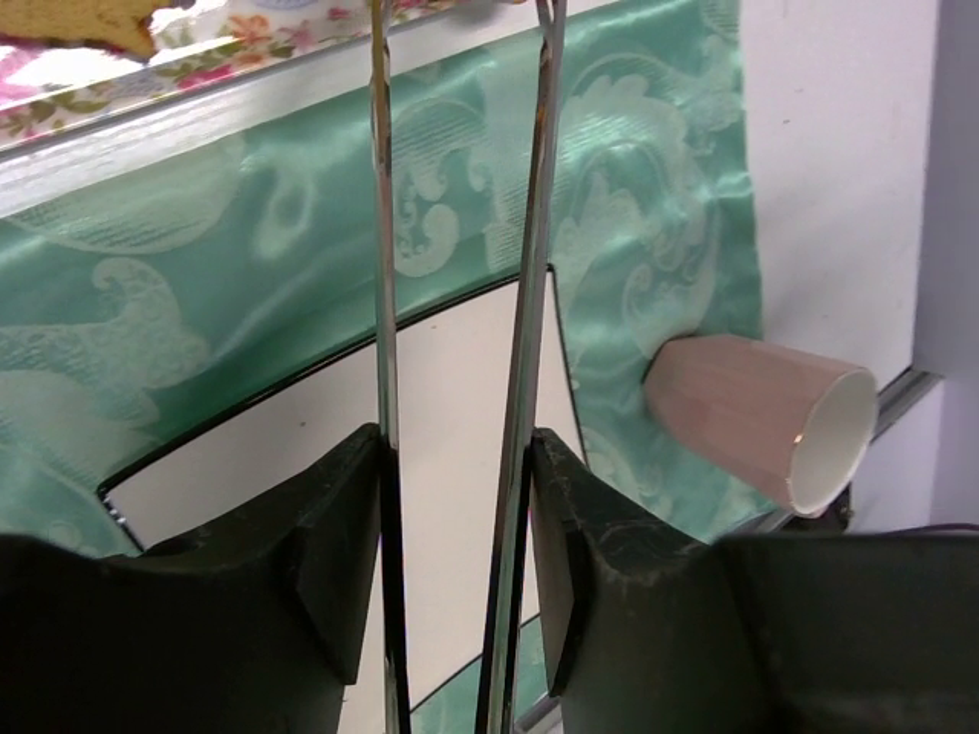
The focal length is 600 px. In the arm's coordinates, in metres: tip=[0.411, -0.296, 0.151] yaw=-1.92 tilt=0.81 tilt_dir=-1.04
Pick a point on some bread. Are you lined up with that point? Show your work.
Bread: at (89, 26)
Spot straight below the gripper: (296, 338)
Error right in the image ~ -0.058 m
Error up in the image ~ 0.107 m
Image right, in the arm's axes = (cos(yaw), sin(yaw)) = (cos(-1.92), sin(-1.92)) = (-0.342, -0.940)
Image up, in the arm's axes = (-sin(yaw), cos(yaw)) = (0.940, -0.342)
Move = error right * image right + error up * image up = -0.058 * (-0.342, -0.940) + 0.107 * (0.940, -0.342) = (0.120, 0.018) m
Goal = tip + move = (0.411, -0.296) + (0.120, 0.018) = (0.531, -0.278) m
Distance to move = sqrt(0.120**2 + 0.018**2) = 0.121 m
Lined up (within 0.02 m)? 0.121 >= 0.02, so no
